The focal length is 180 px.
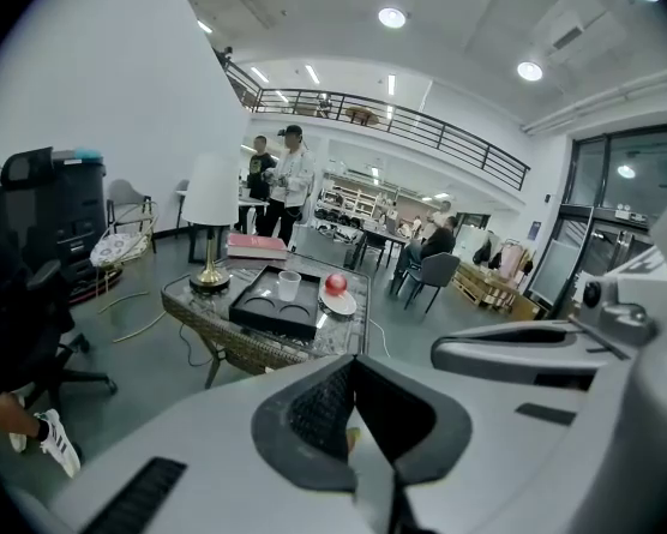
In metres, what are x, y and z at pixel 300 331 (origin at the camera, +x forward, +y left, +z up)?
(0.434, 0.083, -0.161)

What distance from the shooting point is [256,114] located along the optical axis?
3959 millimetres

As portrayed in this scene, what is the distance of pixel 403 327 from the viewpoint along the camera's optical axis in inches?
68.04

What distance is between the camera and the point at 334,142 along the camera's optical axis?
4083mm

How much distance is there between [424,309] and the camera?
2198mm

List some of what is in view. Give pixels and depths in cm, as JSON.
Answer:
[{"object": "cup", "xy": [288, 285], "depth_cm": 52.8}]

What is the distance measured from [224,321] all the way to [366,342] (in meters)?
0.379

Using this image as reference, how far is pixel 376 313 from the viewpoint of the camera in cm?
184.5

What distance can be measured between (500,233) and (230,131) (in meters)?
6.589

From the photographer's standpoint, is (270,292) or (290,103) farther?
(290,103)

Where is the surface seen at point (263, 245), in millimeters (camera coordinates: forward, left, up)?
(811, 324, 99)

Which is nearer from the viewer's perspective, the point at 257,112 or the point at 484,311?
the point at 484,311

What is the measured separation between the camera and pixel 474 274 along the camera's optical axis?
9.850ft

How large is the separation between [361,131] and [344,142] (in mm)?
477

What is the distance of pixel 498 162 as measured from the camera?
310.0cm

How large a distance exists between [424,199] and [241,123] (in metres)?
4.664

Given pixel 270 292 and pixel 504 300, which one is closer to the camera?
pixel 270 292

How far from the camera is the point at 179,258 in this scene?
67.78 inches
